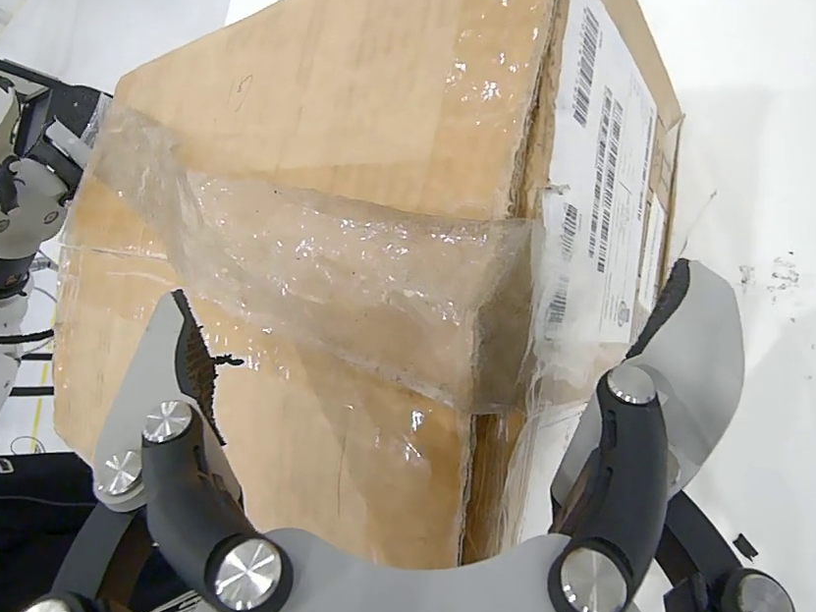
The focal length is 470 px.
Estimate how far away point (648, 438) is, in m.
0.073
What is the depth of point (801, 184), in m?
0.206
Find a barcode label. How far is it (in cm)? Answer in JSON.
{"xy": [588, 46], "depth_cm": 13.0}
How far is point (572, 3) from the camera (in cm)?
12.0
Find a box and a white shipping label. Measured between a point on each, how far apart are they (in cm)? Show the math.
Box: pixel (406, 187), depth ~ 13.8 cm
White shipping label: pixel (606, 108), depth ~ 14.4 cm
Gap in the image plane ~ 6.8 cm
Depth gap = 14.4 - 13.8 = 0.6 cm
Straight-line distance = sqrt(gap in the image plane**2 + depth gap**2) = sqrt(6.8**2 + 0.6**2) = 6.8 cm
